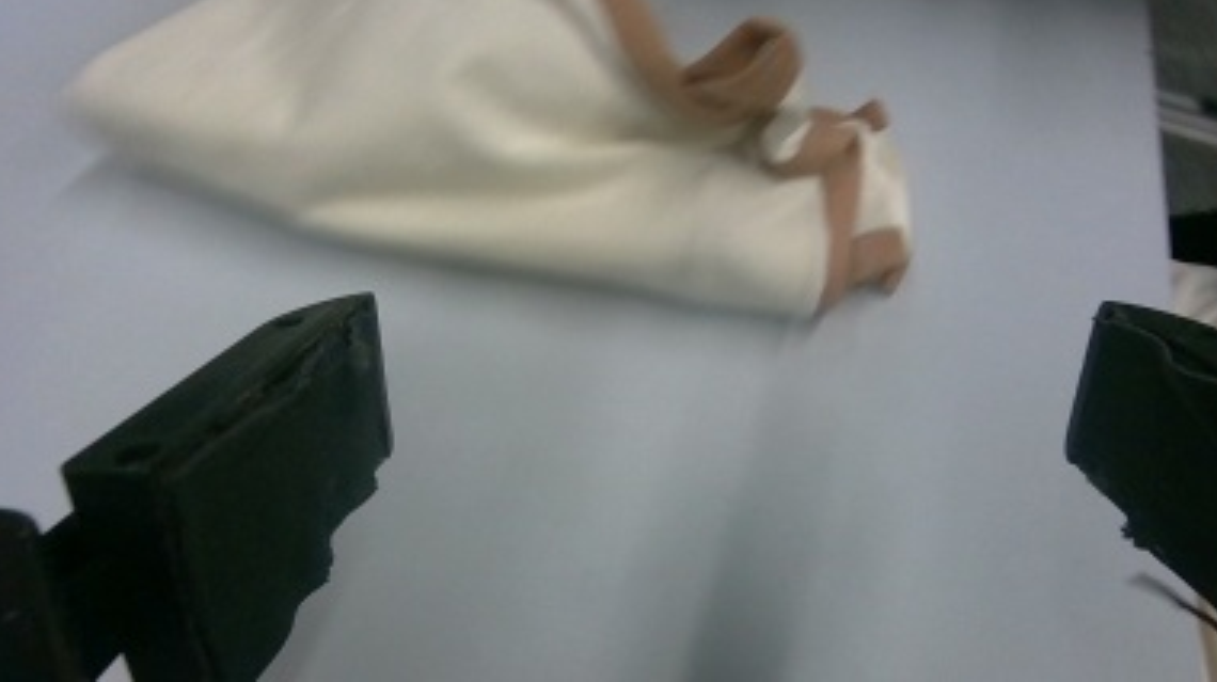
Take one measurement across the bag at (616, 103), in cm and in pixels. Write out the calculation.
True span: about 22.3 cm
Endpoints: (157, 24), (893, 151)
Span in pixels = sqrt((893 - 157)^2 + (151 - 24)^2) = 747 px
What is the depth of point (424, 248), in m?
0.196
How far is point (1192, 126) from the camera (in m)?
1.122
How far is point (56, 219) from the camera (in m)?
0.201
